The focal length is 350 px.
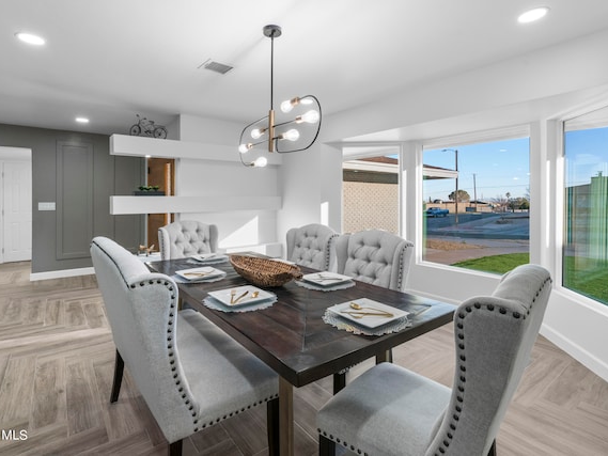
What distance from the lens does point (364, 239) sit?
2579 millimetres

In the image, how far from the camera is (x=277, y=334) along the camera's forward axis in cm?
134

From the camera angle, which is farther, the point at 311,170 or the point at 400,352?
the point at 311,170

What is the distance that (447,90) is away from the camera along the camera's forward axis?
3.26 m

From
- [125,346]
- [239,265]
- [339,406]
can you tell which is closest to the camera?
[339,406]

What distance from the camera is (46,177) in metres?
5.38

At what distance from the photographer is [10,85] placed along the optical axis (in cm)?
340

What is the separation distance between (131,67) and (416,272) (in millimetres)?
3697

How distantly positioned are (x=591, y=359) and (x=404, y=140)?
9.14 ft

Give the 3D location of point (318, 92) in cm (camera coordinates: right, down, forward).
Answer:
(15, -140, 364)

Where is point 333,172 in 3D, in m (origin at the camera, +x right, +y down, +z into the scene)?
(0.39, -0.73, 4.66)

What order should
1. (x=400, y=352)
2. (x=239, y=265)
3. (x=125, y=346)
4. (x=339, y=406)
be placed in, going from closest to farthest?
1. (x=339, y=406)
2. (x=125, y=346)
3. (x=239, y=265)
4. (x=400, y=352)

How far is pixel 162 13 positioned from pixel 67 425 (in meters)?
2.46

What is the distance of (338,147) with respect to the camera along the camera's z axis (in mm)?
4701

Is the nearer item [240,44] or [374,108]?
[240,44]

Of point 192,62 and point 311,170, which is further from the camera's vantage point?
point 311,170

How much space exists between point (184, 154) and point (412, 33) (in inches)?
118

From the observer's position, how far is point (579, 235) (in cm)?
303

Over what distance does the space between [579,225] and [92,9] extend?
3.94 m

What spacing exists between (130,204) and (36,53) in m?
1.71

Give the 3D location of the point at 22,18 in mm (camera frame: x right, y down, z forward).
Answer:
(-1798, -1339, 2201)

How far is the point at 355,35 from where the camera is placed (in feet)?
8.04

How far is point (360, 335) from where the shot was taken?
132 centimetres
